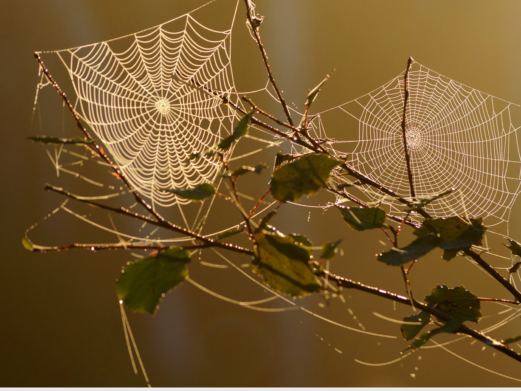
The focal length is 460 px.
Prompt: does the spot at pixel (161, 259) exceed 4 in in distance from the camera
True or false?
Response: true

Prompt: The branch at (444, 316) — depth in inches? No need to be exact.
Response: 11 in.

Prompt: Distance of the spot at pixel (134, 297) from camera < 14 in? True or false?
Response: true

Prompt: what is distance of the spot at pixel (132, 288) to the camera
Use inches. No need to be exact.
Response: About 9 in from the camera.

